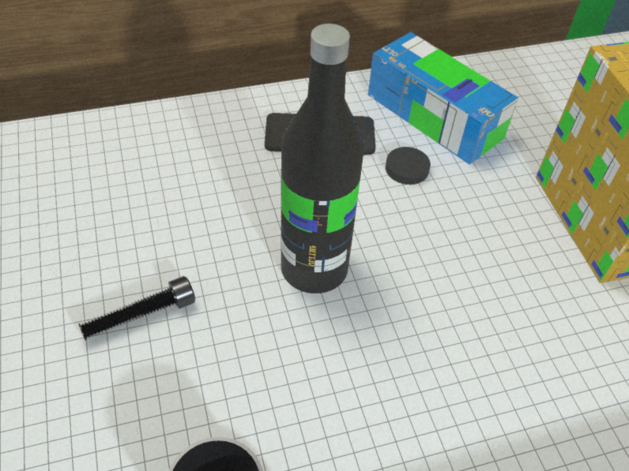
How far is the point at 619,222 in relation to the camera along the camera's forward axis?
70.7 cm

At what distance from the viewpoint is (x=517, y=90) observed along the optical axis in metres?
0.97

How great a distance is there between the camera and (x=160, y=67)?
3.959 feet

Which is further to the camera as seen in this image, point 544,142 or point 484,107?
point 544,142

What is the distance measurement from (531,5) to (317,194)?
3.066 ft

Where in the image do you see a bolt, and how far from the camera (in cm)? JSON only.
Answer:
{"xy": [143, 307], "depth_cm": 69.1}

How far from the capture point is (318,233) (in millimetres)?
655

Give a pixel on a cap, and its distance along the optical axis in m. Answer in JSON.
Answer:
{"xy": [408, 166], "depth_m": 0.848}

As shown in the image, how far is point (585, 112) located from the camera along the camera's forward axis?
737 mm

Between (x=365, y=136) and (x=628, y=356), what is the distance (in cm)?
40.7

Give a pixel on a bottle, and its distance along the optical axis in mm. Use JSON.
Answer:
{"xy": [321, 172], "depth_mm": 591}

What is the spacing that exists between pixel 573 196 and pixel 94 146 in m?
0.59

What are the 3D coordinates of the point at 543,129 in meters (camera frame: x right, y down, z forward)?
(0.311, -0.144, 0.921)

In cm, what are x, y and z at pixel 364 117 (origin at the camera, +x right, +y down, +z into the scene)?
(6.7, -15.8, 90.9)

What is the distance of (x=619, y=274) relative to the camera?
0.76 metres

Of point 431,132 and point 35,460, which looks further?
point 431,132

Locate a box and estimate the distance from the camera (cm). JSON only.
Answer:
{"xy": [441, 97], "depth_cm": 84.5}

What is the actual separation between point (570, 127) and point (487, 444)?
1.207 feet

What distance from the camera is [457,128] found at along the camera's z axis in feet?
2.80

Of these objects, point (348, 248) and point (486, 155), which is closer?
point (348, 248)

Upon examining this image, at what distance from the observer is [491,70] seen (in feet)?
3.28
